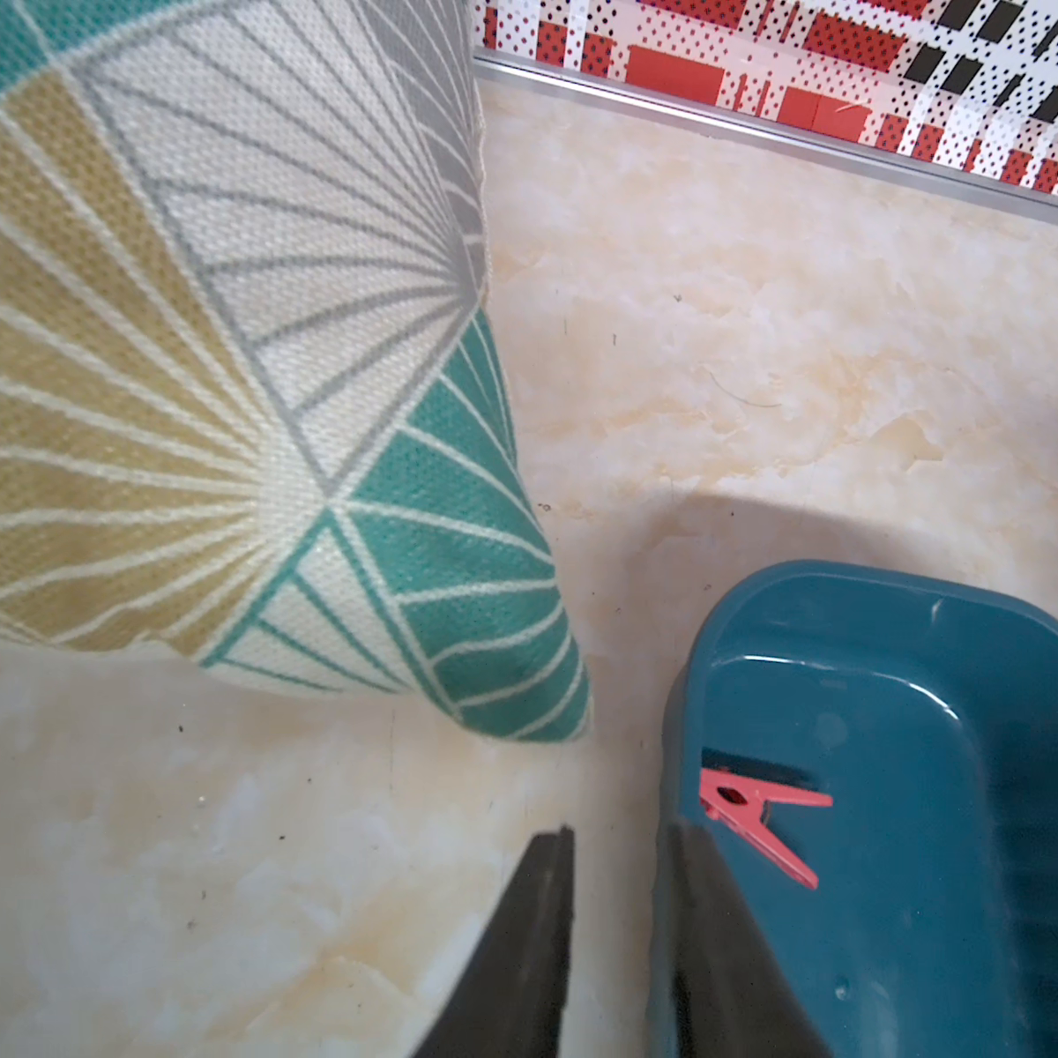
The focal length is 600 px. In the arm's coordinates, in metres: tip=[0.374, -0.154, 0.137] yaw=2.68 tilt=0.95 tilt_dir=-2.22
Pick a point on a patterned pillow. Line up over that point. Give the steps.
Patterned pillow: pixel (134, 398)
Where the gripper would land: (527, 847)
Offset right in the image ≈ -0.083 m
Offset up in the image ≈ 0.064 m
Image right, in the arm's axes = (cos(yaw), sin(yaw)) = (cos(2.68), sin(2.68)) = (-0.895, 0.445)
Image up, in the arm's axes = (-sin(yaw), cos(yaw)) = (-0.445, -0.895)
Move = offset right * image right + offset up * image up = -0.083 * (-0.895, 0.445) + 0.064 * (-0.445, -0.895) = (0.046, -0.094) m
Goal = tip + move = (0.374, -0.154) + (0.046, -0.094) = (0.420, -0.248) m
Distance to move = sqrt(0.046^2 + (-0.094)^2) = 0.105 m
Lined up to begin with (within 0.02 m)? 0.105 >= 0.02, so no
